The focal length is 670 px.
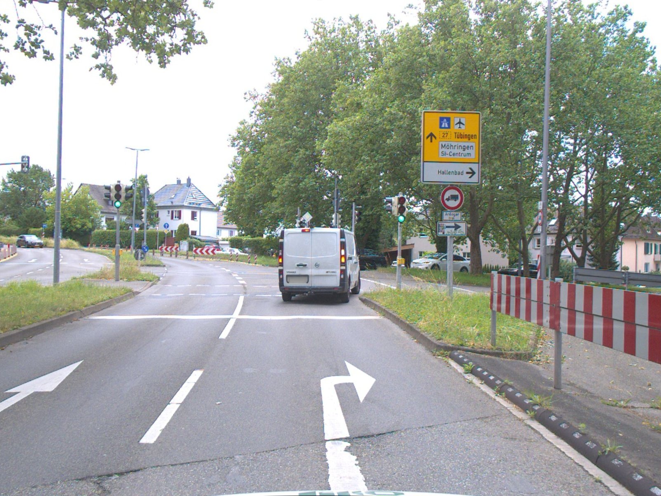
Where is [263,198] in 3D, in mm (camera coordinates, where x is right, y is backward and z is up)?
(-5752, -57501, 4059)

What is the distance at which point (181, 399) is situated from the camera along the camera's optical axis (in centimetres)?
674

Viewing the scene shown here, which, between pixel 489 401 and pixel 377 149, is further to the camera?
pixel 377 149

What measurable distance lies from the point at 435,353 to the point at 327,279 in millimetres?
7713

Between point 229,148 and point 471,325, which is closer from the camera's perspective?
point 471,325

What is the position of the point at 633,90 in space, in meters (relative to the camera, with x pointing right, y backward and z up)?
(17.62, -39.08, 8.73)

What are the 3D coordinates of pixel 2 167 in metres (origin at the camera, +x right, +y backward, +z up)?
(-18.81, -37.89, 4.41)

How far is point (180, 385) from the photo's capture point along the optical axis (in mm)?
7405

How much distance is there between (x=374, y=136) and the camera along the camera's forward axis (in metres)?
36.0

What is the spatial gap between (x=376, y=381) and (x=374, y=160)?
93.4 ft

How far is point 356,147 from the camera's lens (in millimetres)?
37179

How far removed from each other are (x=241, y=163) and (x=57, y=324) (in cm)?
5892

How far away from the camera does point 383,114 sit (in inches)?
1425

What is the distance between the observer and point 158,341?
10841 mm

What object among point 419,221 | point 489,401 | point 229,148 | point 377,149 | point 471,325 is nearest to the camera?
point 489,401

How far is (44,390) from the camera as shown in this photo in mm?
7040

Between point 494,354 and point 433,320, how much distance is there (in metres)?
2.32

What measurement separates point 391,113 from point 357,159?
374 centimetres

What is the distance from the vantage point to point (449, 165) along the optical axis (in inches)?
661

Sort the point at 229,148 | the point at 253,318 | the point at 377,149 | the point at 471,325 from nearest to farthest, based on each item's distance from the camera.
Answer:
the point at 471,325 < the point at 253,318 < the point at 377,149 < the point at 229,148

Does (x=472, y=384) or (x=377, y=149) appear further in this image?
(x=377, y=149)

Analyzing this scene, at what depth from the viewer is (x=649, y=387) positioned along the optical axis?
7.84 metres

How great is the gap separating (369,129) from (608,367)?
3488 centimetres
